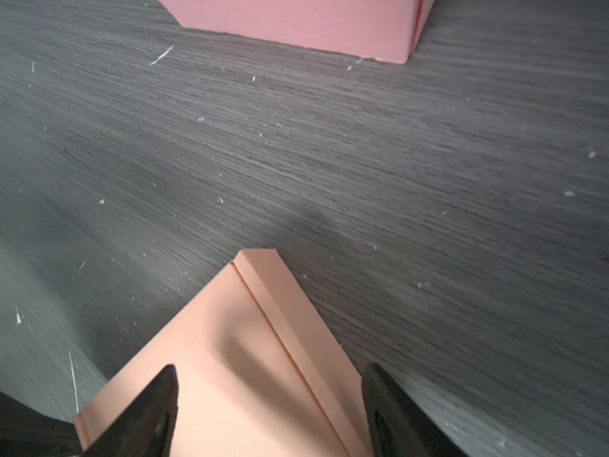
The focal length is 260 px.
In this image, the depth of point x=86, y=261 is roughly 19.7 cm.
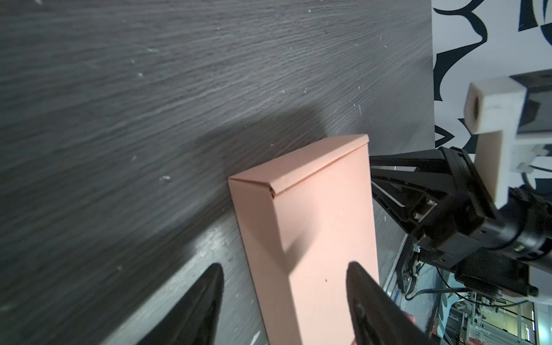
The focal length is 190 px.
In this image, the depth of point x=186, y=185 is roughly 10.1 cm.
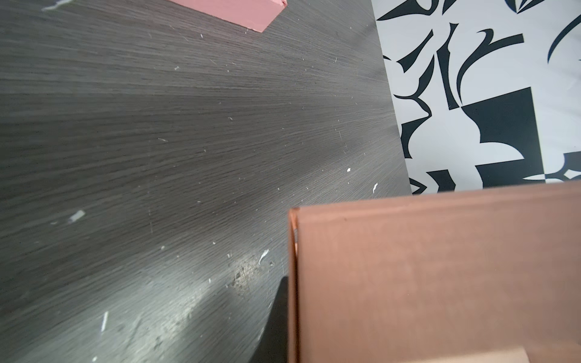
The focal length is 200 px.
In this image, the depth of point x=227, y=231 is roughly 17.4 cm.
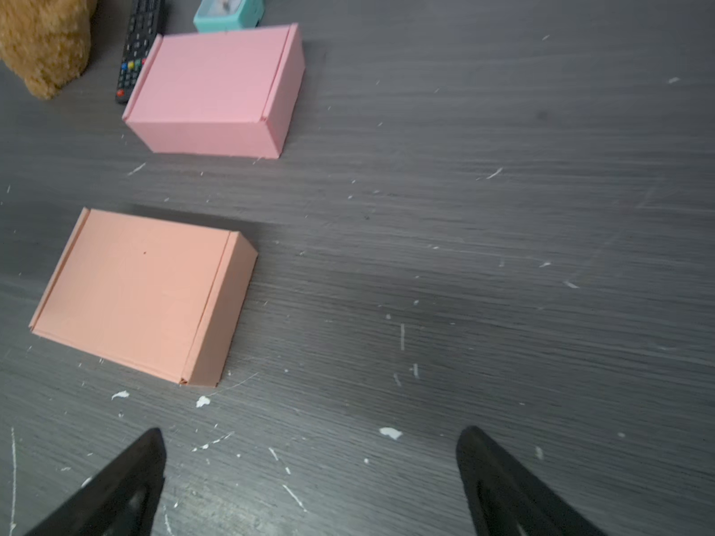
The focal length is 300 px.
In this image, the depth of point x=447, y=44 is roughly 29.3 cm.
